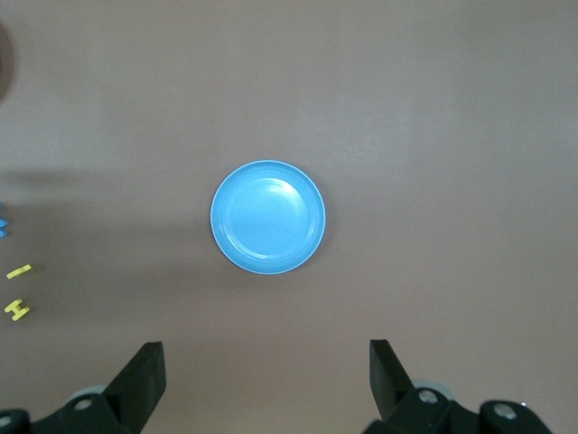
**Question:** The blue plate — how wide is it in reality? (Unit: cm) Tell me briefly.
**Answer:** Around 19.9 cm across.

